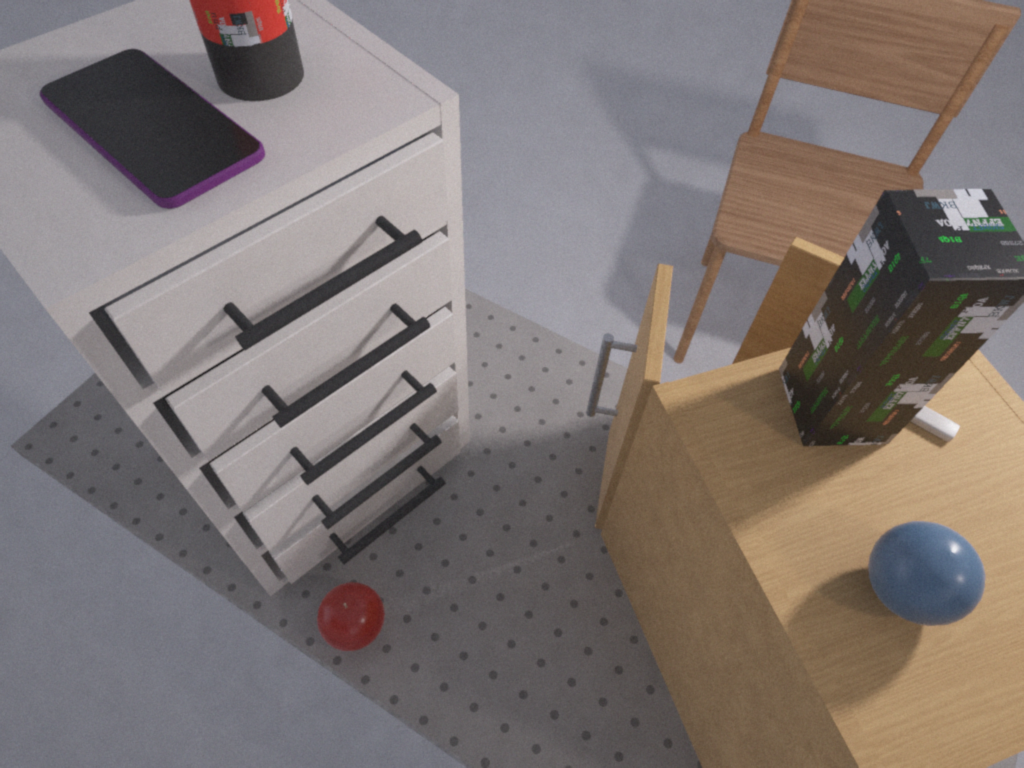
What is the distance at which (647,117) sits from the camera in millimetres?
2545

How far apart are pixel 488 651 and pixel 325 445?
296mm

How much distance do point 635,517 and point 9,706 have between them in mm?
1419

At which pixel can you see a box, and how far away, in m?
(903, 314), 0.429 m

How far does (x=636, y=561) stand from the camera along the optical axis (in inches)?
29.54

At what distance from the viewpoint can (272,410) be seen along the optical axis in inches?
22.33

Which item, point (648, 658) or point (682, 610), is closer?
point (682, 610)

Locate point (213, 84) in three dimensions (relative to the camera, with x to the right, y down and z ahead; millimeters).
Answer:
(-207, -208, 503)

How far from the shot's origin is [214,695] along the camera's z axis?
1.456m

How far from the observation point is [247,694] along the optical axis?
145.9 centimetres

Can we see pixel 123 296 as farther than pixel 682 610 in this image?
No

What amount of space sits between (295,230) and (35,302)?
6.356 feet

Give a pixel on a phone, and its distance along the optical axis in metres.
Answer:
(152, 127), 0.463 metres

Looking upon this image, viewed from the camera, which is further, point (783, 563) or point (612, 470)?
point (612, 470)

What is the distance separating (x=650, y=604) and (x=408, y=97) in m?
0.533

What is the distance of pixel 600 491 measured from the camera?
0.875 m

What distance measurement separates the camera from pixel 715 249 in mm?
1607

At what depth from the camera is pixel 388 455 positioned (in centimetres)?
75.6

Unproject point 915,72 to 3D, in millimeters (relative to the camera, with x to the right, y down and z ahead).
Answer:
(860, -664, 1544)
